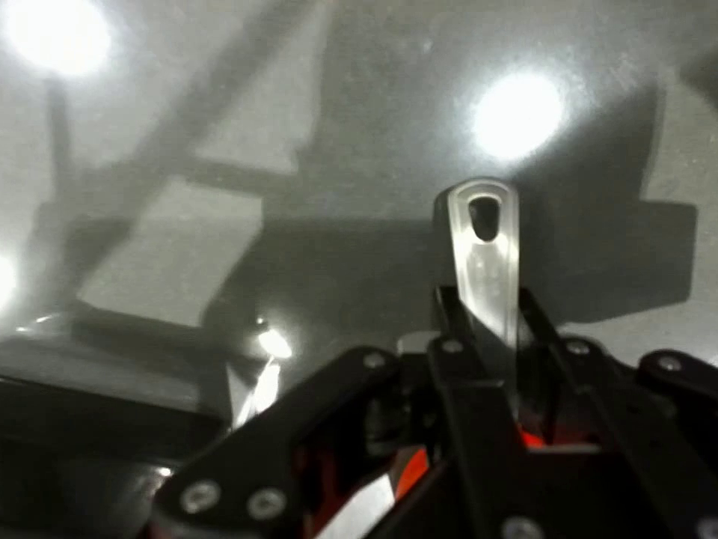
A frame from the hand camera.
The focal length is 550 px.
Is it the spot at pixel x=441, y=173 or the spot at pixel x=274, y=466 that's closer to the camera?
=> spot at pixel x=274, y=466
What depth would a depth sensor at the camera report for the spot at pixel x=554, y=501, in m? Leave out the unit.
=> 0.076
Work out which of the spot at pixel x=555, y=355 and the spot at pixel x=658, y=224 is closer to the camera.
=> spot at pixel x=555, y=355
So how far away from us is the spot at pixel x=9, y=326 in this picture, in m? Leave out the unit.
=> 0.192
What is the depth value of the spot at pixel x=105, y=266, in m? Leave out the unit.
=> 0.186
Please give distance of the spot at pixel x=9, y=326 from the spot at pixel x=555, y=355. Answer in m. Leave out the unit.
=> 0.177
